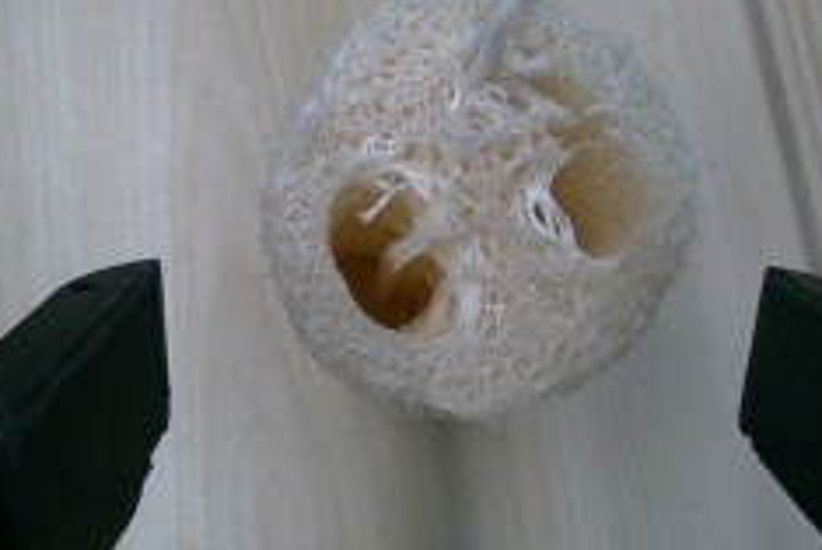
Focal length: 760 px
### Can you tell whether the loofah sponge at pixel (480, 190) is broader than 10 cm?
No

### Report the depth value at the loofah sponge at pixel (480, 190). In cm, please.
10.7

